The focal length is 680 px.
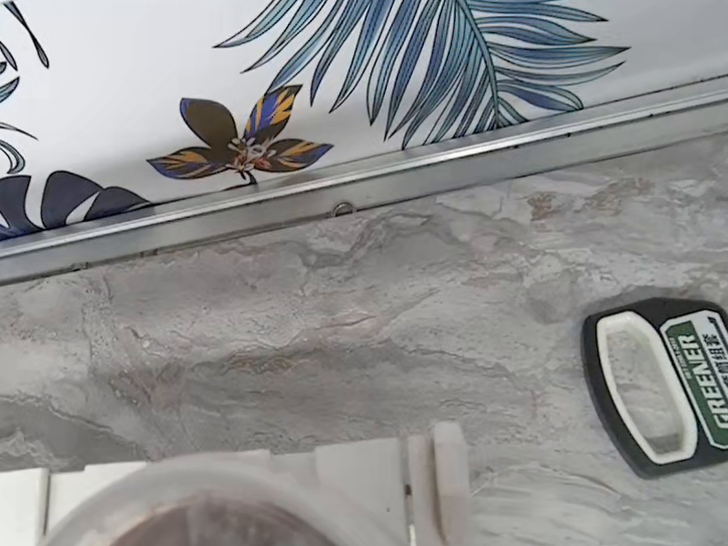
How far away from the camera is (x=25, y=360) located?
1.647ft

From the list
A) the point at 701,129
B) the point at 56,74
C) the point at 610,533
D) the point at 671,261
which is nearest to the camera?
the point at 610,533

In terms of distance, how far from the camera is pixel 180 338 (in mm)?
495

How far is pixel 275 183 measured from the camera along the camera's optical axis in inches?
21.60

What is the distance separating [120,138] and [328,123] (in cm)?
15.4

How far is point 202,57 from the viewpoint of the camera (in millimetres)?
446

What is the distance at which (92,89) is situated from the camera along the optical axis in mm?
454

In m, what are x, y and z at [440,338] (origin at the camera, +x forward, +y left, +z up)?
(0.469, -0.046, -0.042)

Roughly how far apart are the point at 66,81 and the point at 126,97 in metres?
0.041

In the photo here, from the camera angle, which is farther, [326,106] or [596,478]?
[326,106]

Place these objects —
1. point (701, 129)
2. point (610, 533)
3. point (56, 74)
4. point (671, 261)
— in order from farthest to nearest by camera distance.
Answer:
point (701, 129) > point (671, 261) > point (56, 74) > point (610, 533)

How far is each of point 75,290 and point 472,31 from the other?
340 mm

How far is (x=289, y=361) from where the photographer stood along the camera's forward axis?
475mm

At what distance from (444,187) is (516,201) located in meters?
0.052

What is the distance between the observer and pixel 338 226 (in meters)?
0.519

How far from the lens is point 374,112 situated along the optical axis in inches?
20.27

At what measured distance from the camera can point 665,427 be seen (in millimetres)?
415

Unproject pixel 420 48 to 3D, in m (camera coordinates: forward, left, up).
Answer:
(0.472, -0.029, 0.131)

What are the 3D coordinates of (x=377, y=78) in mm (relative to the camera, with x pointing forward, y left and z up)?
(487, -2, 120)

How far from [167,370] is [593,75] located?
35.2 cm

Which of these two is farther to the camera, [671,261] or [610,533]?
[671,261]

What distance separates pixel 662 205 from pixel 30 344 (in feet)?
1.522
